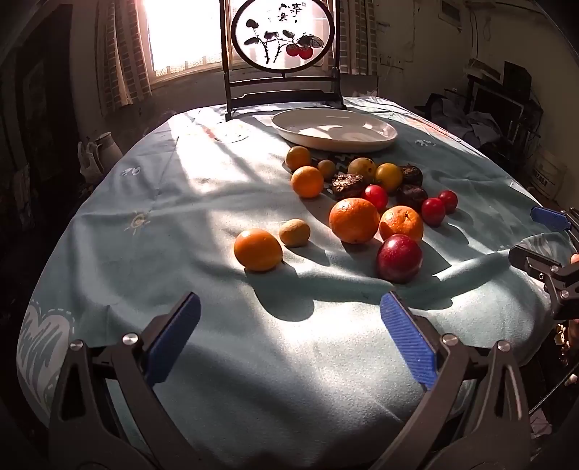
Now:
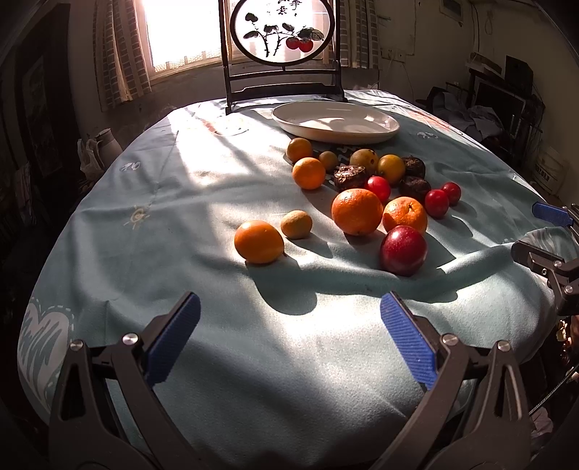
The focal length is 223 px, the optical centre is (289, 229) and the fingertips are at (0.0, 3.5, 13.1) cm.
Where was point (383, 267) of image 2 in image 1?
[379, 275]
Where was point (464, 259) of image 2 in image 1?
[459, 267]
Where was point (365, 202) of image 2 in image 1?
[362, 211]
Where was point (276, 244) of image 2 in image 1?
[275, 252]
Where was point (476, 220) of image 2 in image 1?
[473, 227]
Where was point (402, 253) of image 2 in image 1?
[398, 261]
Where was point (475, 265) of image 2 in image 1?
[470, 273]
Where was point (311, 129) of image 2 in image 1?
[310, 137]
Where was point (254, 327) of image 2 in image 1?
[252, 333]
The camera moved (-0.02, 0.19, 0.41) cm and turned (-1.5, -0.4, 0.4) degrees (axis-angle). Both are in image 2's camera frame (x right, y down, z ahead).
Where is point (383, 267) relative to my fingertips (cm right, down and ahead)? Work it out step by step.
Match in image 1: (379, 275)
Lens distortion: small
Corrected for the turn = (379, 275) rotated by (1.5, 0.4, -0.4) degrees = (381, 268)
Parallax in x = 381 - 383 = -2 px, too small to triangulate
Estimated depth ~ 16.5 cm
Right of the camera ~ 7.5 cm
Down from the camera ~ 3.0 cm
Offset = (right, down, depth) - fingertips = (7.5, 3.0, 16.5) - (0.0, 3.5, 13.1) = (7.5, -0.5, 3.4) cm
Between the fingers? no
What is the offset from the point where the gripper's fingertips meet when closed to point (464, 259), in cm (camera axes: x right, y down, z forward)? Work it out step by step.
Match in image 1: (459, 267)
Lens distortion: too large to triangulate
Estimated depth ~ 15.1 cm
Right of the camera ~ 15.5 cm
Down from the camera ~ 2.7 cm
Offset = (right, down, depth) - fingertips = (15.5, 2.7, 15.1) - (0.0, 3.5, 13.1) = (15.5, -0.8, 2.0) cm
Between the fingers? no
